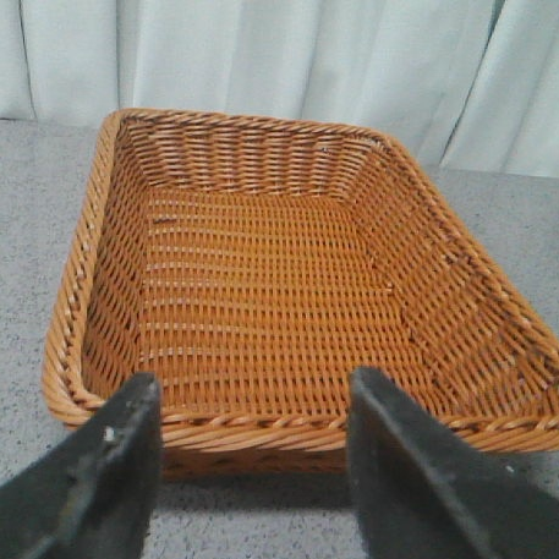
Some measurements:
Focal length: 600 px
Fingertips to the brown wicker basket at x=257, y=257, what's the distance?
1. 32.1 cm
2. 60.7 cm
3. 17.0 cm
1
